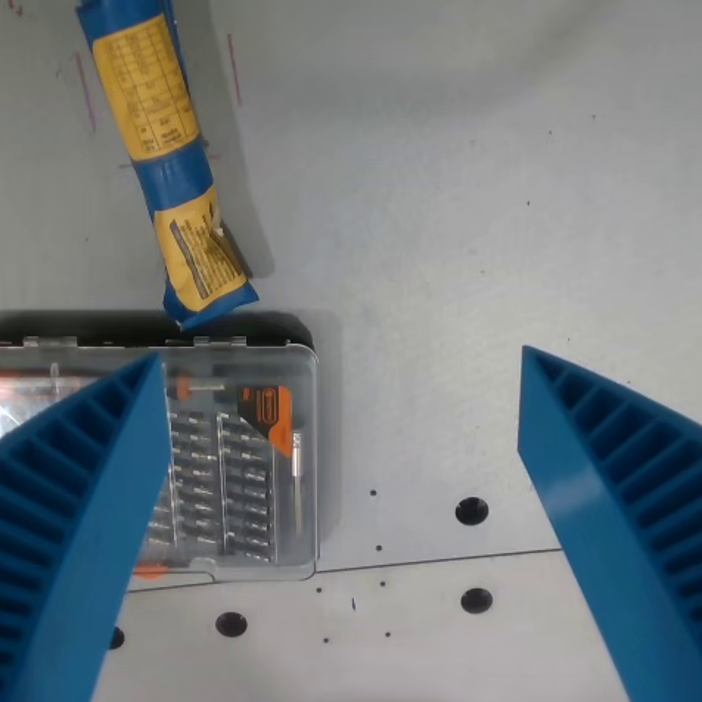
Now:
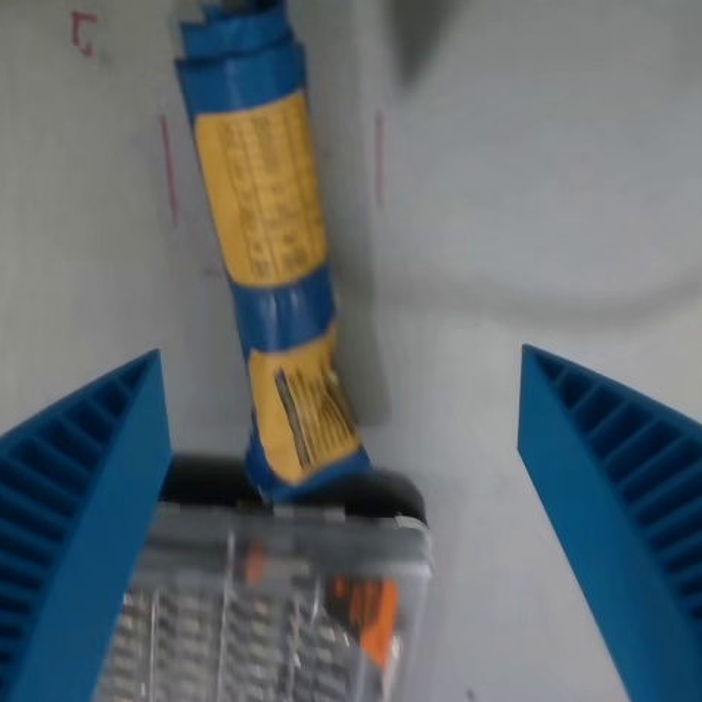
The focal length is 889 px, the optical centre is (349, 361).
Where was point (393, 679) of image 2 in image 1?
[299, 467]
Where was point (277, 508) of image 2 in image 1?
[196, 342]
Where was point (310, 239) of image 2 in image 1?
[181, 122]
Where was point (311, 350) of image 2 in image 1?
[195, 205]
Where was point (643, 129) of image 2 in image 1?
[416, 26]
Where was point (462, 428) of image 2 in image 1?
[328, 271]
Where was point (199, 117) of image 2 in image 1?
[94, 43]
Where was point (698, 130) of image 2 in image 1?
[455, 23]
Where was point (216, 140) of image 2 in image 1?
[105, 56]
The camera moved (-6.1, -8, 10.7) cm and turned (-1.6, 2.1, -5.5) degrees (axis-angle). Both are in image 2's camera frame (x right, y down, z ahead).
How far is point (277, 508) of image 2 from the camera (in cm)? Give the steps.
Same point in image 1: (196, 342)
Lens distortion: small
Corrected for the turn = (196, 342) rotated by (1.6, -2.1, 5.5) degrees = (166, 301)
Shift in y = 301 - 508 = -207 px
Pixels from centre = 301 - 361 = -60 px
Depth = (focal length * move down - pixels from centre * move ahead) / shift = (889 * (-8) - (-60) * 10.7) / (-207) = (-7112 - (-642)) / (-207) = -6470 / (-207) = 31.3 cm
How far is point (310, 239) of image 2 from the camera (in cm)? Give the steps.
Same point in image 1: (181, 122)
Lens distortion: small
Corrected for the turn = (181, 122) rotated by (1.6, -2.1, 5.5) degrees = (171, 77)
Shift in y = 77 - 239 = -162 px
Pixels from centre = 77 - 361 = -284 px
Depth = (focal length * move down - pixels from centre * move ahead) / shift = (889 * (-8) - (-284) * 10.7) / (-162) = (-7112 - (-3038.8)) / (-162) = -4073.2 / (-162) = 25.1 cm
